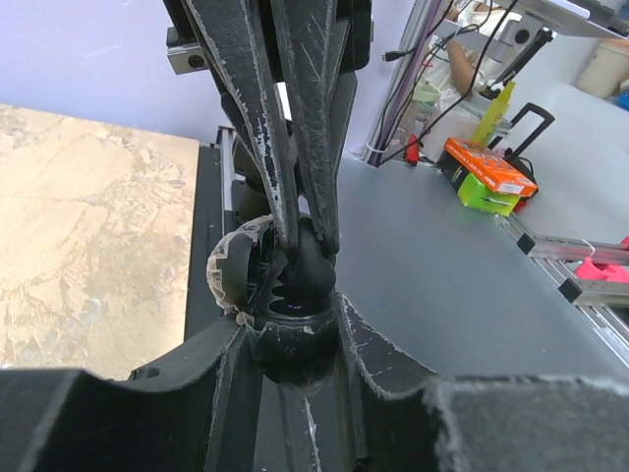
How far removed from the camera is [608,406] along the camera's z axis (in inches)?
1.27

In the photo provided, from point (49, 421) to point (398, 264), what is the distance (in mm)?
511

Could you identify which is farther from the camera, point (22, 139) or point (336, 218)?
point (22, 139)

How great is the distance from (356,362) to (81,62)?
0.700m

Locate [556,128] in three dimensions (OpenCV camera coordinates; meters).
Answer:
(1.491, -0.699, 2.395)

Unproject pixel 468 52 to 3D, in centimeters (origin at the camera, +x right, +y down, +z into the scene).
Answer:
(29.9, -37.8, 76.9)

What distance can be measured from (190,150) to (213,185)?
3.96 inches

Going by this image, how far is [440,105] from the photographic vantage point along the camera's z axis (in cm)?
83.1

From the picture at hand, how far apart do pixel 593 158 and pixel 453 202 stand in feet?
6.536

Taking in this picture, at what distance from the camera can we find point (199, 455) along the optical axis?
6.1cm

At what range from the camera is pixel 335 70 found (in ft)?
0.396

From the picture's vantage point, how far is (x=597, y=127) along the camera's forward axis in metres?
2.194

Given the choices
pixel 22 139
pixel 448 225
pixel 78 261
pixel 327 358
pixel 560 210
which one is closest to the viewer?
pixel 327 358

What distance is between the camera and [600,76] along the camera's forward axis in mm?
2274

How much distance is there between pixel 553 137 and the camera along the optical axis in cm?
240.1

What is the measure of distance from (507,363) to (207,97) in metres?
0.610

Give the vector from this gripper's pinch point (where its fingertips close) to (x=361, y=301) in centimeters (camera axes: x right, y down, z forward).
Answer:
(5.5, 4.7, 29.5)

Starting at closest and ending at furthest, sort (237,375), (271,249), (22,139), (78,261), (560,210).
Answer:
1. (237,375)
2. (271,249)
3. (78,261)
4. (22,139)
5. (560,210)

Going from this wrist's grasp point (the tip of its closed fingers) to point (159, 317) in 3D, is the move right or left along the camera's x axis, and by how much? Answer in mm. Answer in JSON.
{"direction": "left", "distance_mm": 141}

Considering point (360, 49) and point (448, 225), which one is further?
point (448, 225)

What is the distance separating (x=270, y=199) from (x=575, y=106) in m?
2.821

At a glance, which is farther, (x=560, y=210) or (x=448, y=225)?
(x=560, y=210)

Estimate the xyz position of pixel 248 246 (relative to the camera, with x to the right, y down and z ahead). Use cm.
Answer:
(-2.1, 0.2, 10.9)

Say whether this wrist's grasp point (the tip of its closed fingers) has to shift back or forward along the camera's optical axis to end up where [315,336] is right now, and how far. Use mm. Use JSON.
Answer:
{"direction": "back", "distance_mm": 48}

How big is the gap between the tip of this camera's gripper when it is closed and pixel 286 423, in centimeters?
20.0

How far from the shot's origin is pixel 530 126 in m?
1.843

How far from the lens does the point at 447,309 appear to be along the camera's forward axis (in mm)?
480
